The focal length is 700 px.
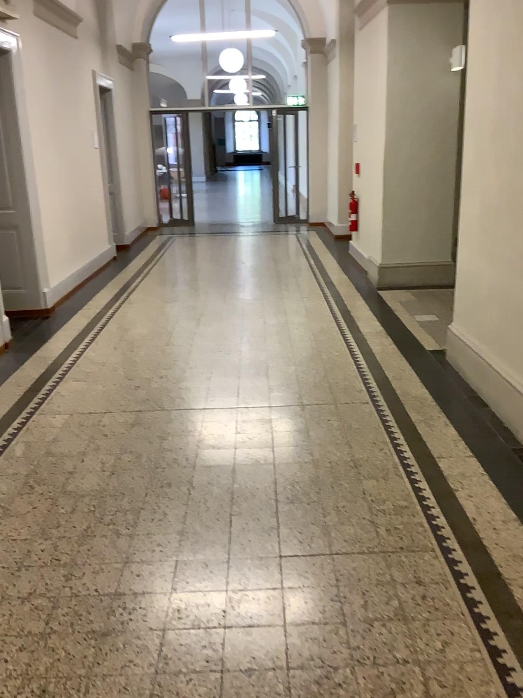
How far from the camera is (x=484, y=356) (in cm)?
429

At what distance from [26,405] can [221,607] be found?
238cm

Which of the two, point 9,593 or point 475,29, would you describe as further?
point 475,29

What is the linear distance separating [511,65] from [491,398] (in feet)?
6.06

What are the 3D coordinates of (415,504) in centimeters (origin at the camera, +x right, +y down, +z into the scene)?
(68, 68, 308)

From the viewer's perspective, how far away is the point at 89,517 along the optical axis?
306 centimetres

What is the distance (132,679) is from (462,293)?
3.37 m

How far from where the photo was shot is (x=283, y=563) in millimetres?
2687

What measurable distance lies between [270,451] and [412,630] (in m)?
1.48

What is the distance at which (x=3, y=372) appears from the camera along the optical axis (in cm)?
494

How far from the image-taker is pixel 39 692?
2090 mm

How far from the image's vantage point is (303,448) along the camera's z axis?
12.1 ft

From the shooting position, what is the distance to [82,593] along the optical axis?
8.34ft

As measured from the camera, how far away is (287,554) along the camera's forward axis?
275 cm

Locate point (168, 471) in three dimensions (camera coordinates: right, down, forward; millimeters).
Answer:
(-458, 602, 3473)

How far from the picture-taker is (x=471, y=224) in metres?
4.46

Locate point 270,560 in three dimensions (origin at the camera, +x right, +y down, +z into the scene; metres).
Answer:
(0.04, 0.81, 2.71)

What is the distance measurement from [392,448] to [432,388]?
2.91 ft

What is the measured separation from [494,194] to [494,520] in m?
2.00
